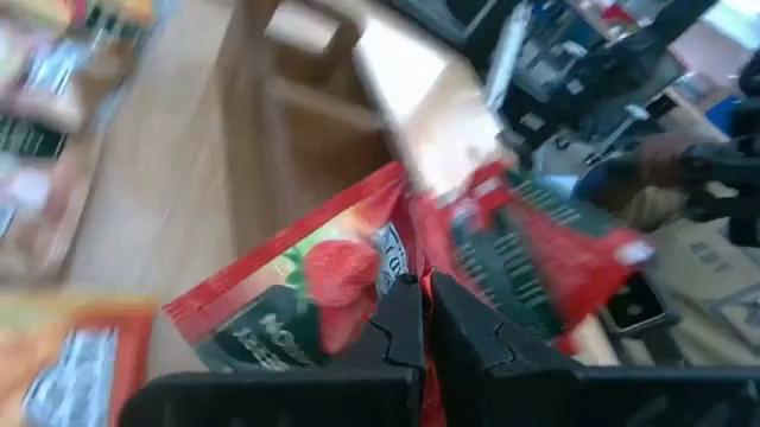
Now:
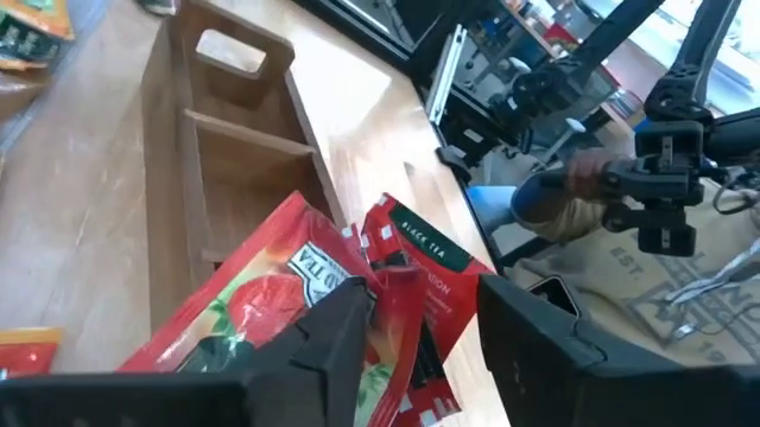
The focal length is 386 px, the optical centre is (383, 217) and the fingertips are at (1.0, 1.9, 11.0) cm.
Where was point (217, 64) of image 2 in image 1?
[286, 43]
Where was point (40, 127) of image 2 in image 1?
[130, 106]
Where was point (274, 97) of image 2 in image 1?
[342, 73]
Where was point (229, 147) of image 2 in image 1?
[305, 121]
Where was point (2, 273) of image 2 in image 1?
[103, 241]
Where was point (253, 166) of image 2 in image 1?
[326, 141]
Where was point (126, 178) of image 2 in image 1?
[208, 153]
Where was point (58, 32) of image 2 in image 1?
[141, 20]
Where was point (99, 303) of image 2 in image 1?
[186, 276]
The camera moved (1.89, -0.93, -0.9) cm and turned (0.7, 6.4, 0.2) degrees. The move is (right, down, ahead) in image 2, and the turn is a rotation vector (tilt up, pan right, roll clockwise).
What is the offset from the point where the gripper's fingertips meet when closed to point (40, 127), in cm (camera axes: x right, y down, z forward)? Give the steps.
In image 1: (130, 106)
Lens distortion: small
With the camera's turn undone = (130, 106) rotated by (-0.7, -6.4, -0.2) degrees = (64, 103)
Disparity in x = 64 − 40 = 24 px
Pixels from centre = 64 − 383 = -319 px
Depth = (focal length × move right − pixels from centre × move ahead) / disparity = (386 × 1.89 − (-319) × (-0.9)) / 24 = (729.54 − 287.1) / 24 = 442.44 / 24 = 18.4 cm
Right of the camera ≈ -16.5 cm
Down from the camera ≈ -4.4 cm
From the fingertips = (right, down, depth) − fingertips = (-16.5, -4.4, 18.4) − (1.0, 1.9, 11.0) = (-17.5, -6.3, 7.4) cm
Is that point where the fingertips would close? no
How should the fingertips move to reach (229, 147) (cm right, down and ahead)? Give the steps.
In image 1: (305, 121)
Lens distortion: small
With the camera's turn undone = (305, 121) rotated by (-0.7, -6.4, -0.2) degrees = (259, 124)
Disparity in x = 259 − 229 = 30 px
Pixels from centre = 259 − 383 = -124 px
Depth = (focal length × move right − pixels from centre × move ahead) / disparity = (386 × 1.89 − (-124) × (-0.9)) / 30 = (729.54 − 111.6) / 30 = 617.94 / 30 = 20.6 cm
Right of the camera = (x − centre x) × depth / focal length = (229 − 383) × 20.6 / 386 = -8.2 cm
Down from the camera = (y − centre y) × depth / focal length = (147 − 217) × 20.6 / 386 = -3.7 cm
From the fingertips = (right, down, depth) − fingertips = (-8.2, -3.7, 20.6) − (1.0, 1.9, 11.0) = (-9.2, -5.6, 9.6) cm
Is that point where the fingertips would close? no
